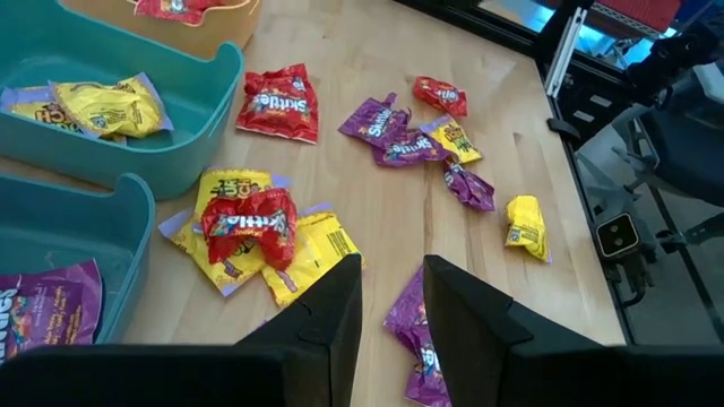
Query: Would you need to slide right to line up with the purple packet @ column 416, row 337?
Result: yes
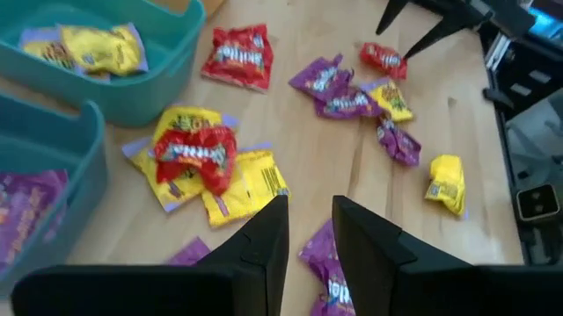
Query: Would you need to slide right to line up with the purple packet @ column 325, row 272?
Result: yes
